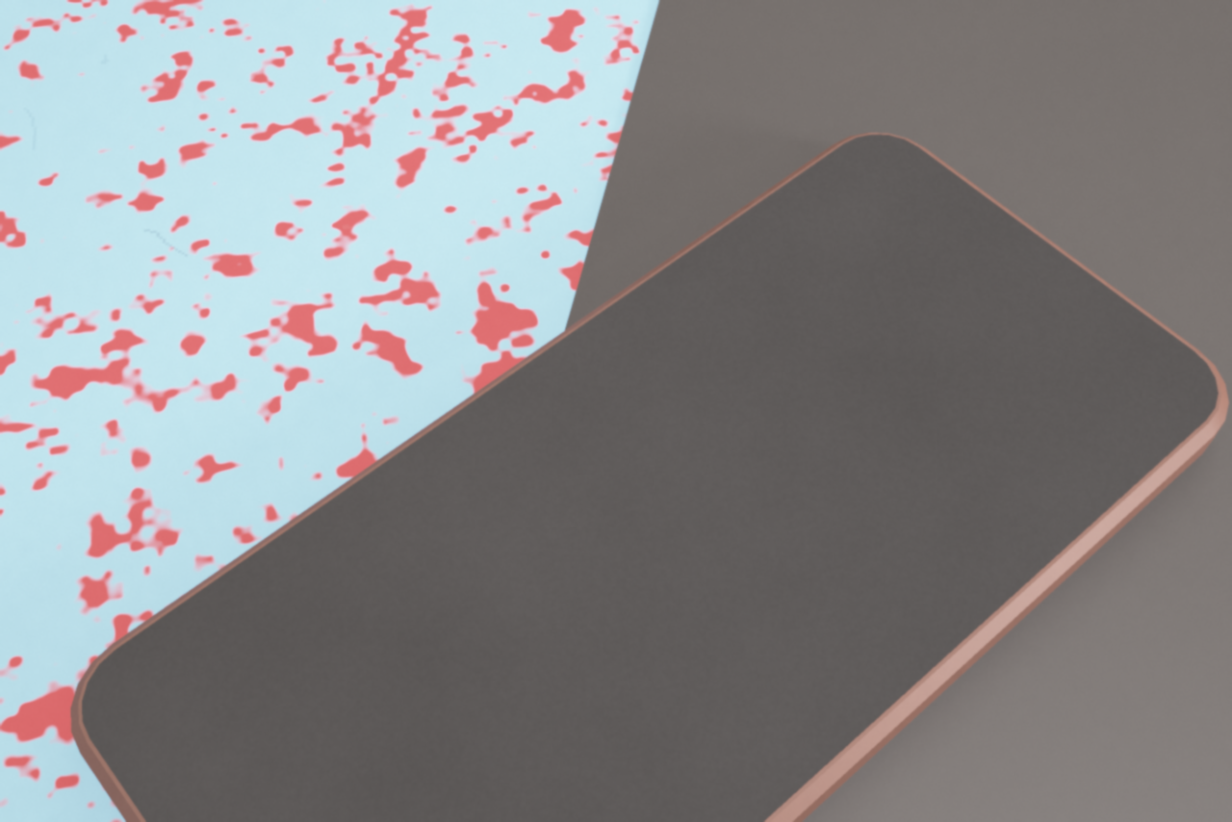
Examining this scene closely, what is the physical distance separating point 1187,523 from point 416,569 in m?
0.109

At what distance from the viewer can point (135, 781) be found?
0.173m

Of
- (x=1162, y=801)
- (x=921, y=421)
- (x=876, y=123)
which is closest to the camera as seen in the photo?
(x=1162, y=801)

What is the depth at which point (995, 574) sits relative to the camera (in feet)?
0.614

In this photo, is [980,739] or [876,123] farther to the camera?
[876,123]

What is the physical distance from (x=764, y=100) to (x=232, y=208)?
93 millimetres

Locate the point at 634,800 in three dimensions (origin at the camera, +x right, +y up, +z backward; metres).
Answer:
(0.002, -0.047, -0.171)

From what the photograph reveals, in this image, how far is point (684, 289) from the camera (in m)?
0.214

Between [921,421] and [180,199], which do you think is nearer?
[921,421]

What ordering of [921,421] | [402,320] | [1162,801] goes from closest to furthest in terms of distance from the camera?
[1162,801], [921,421], [402,320]

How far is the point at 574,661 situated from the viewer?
0.181m

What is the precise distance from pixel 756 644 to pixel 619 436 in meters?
0.036

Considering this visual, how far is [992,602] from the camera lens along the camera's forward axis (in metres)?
0.185

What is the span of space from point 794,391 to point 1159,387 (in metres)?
0.052

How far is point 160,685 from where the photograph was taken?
0.180 metres

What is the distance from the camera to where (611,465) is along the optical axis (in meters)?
0.197

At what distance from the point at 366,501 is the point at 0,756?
0.188 ft

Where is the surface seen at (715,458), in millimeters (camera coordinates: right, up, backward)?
(14, -7, -198)

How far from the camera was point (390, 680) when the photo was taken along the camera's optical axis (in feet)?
0.591

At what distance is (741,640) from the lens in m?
0.182

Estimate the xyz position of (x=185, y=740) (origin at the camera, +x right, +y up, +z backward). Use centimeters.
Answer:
(-5.4, -4.1, -17.6)
